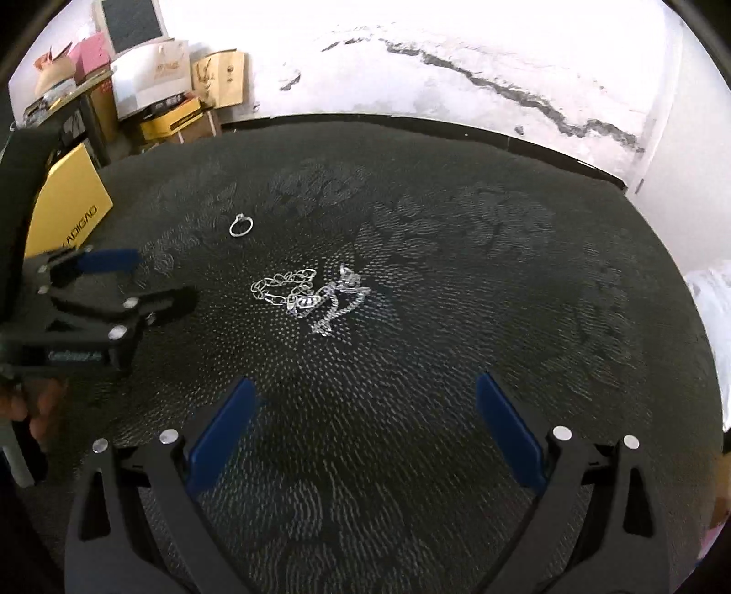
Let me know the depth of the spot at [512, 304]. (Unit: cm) 15.0 cm
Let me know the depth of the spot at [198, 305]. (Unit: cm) 15.3 cm
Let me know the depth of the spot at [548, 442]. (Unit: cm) 6.4 cm
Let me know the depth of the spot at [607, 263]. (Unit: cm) 17.1 cm
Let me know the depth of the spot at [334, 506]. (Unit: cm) 9.4 cm
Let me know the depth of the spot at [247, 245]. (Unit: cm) 18.2 cm
